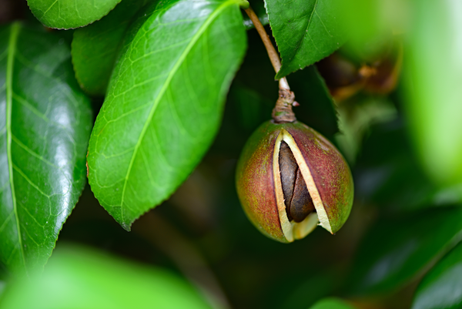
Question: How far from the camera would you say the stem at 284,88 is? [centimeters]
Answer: 16.0 cm

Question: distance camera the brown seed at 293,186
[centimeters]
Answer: 15.6 cm

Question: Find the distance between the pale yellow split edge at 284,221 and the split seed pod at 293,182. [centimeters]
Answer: 1.1 cm

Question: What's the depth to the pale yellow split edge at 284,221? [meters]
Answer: 0.154 m

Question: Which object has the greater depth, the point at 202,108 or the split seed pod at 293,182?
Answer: the split seed pod at 293,182

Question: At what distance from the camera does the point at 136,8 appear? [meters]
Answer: 0.163 m

